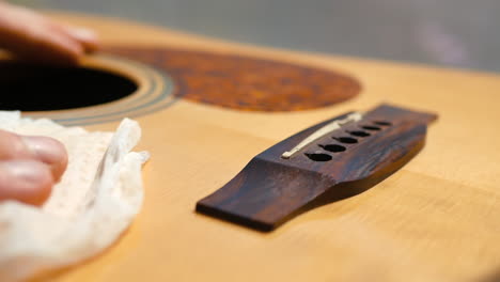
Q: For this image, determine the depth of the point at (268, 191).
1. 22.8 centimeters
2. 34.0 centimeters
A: 2
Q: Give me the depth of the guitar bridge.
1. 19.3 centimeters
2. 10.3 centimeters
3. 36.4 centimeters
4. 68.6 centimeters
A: 3
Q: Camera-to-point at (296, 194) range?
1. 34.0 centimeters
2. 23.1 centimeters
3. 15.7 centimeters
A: 1
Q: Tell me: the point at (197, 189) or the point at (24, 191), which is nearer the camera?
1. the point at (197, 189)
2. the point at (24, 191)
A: 2
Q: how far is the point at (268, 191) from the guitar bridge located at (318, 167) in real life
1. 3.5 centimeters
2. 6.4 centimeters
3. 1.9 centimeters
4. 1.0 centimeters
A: 1
